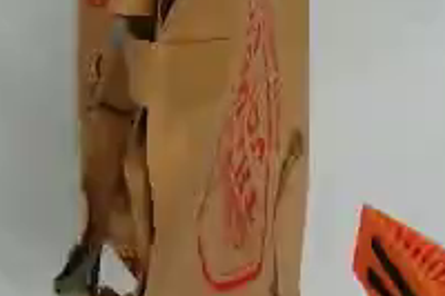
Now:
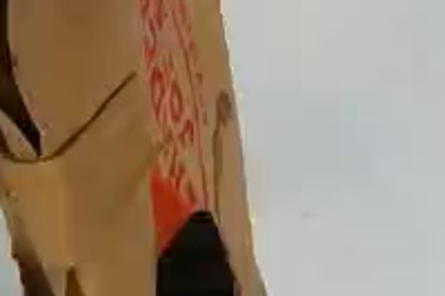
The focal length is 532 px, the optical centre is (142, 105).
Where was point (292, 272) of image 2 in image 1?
out of view
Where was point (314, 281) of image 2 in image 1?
out of view
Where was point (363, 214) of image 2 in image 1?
out of view
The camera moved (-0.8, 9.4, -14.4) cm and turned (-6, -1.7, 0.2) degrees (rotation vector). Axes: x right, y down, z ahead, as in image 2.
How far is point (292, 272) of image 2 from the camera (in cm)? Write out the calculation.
In image 1: out of view, so can't triangulate
Estimated depth ≈ 71.8 cm
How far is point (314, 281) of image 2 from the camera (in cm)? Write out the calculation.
In image 1: out of view, so can't triangulate
Estimated depth ≈ 72.2 cm
